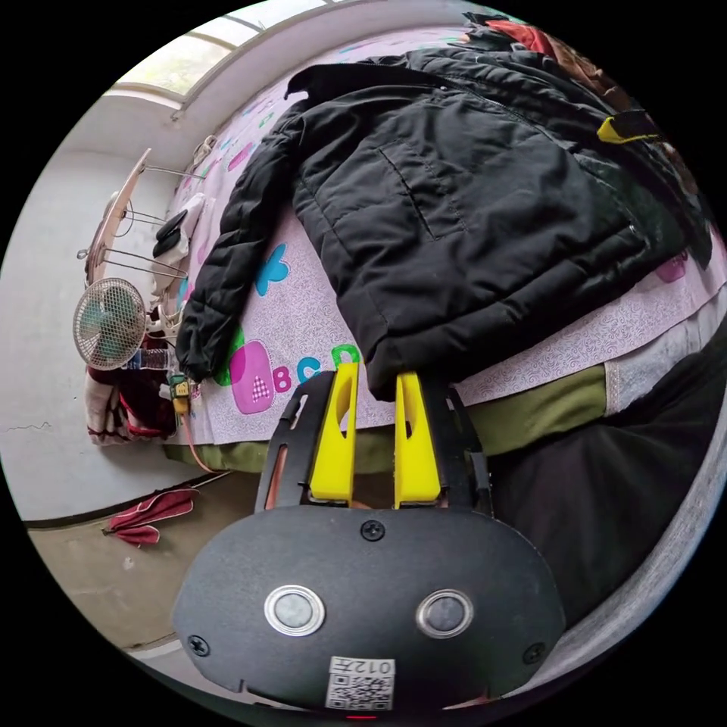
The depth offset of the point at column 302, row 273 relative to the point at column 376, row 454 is 3.4 cm.
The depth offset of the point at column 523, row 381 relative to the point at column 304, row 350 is -9.0 cm.
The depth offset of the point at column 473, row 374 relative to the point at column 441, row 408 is 6.5 cm.
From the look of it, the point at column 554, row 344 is 13.4 cm from the camera.
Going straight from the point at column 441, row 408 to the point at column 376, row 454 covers 13.6 cm.
